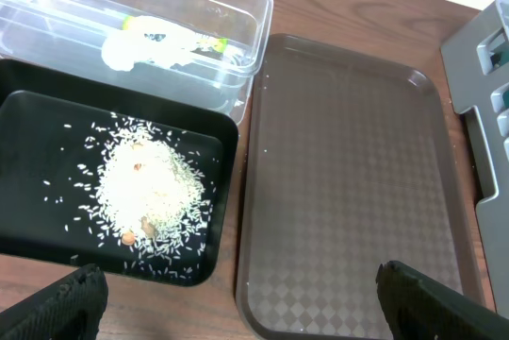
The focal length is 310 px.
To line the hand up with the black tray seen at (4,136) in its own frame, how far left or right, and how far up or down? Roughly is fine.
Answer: left: 25 cm / down: 4 cm
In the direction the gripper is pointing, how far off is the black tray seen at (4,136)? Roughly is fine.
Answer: roughly 23 cm
